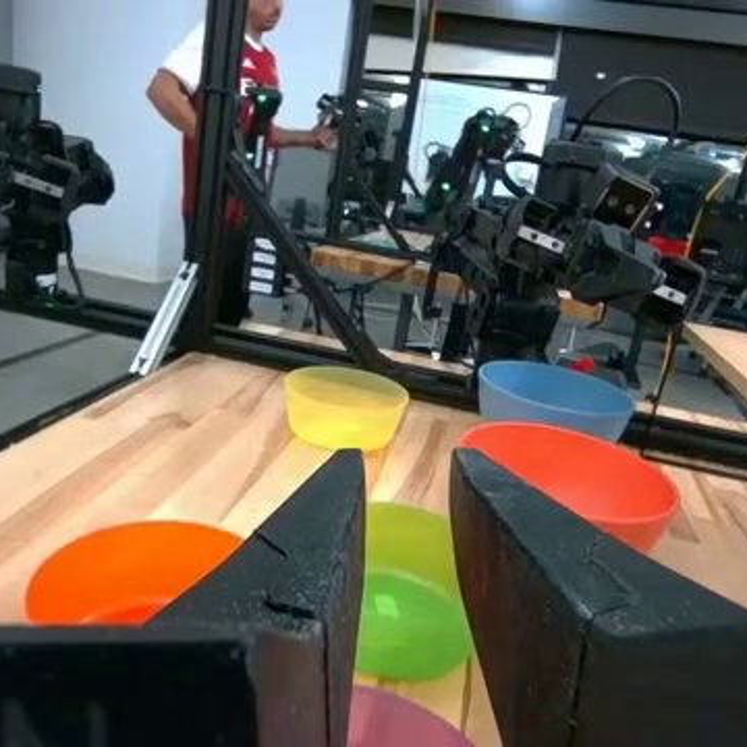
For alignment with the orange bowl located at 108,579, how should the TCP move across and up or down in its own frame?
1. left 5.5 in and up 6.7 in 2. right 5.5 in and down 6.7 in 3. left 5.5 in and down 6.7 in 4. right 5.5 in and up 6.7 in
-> 3. left 5.5 in and down 6.7 in
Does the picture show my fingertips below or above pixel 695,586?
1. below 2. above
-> 2. above
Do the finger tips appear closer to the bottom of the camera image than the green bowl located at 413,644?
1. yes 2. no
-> 2. no
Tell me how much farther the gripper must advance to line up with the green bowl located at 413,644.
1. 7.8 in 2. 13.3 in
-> 1. 7.8 in
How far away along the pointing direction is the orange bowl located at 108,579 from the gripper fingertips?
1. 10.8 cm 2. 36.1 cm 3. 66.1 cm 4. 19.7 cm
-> 4. 19.7 cm
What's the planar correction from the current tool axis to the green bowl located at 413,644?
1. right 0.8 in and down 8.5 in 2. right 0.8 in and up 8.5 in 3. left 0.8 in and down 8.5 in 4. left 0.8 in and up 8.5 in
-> 1. right 0.8 in and down 8.5 in
